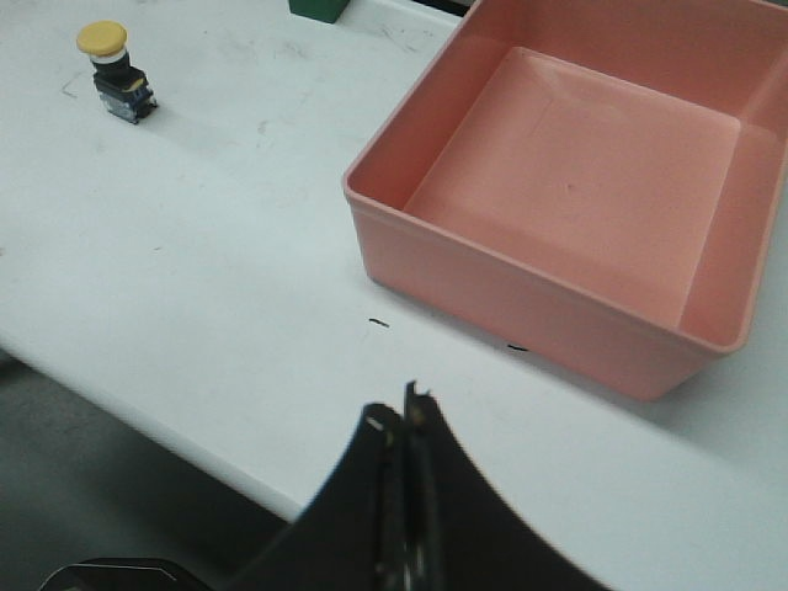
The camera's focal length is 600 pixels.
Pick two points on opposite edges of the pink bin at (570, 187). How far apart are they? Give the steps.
Real span ≈ 25.6 cm
Opposite edges: (349, 200), (777, 200)
Span in the image = 777 - 349 = 428 px
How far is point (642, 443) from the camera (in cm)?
38.4
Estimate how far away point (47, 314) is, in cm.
42.8
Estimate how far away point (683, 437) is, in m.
0.386
